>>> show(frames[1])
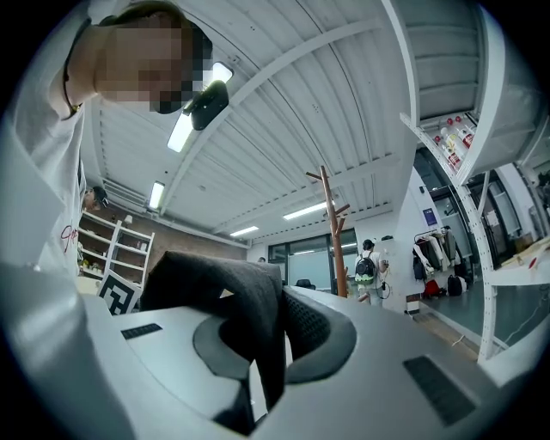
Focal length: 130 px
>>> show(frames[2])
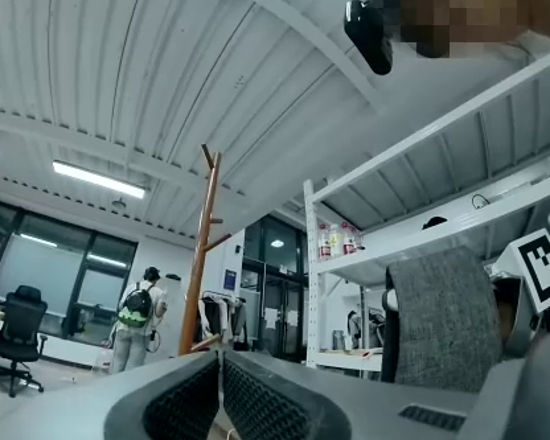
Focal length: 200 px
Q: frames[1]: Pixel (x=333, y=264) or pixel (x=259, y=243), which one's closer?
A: pixel (x=333, y=264)
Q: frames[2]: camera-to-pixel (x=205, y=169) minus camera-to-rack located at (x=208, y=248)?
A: 1.91 metres
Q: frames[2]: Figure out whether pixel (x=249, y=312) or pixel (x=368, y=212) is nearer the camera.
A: pixel (x=368, y=212)
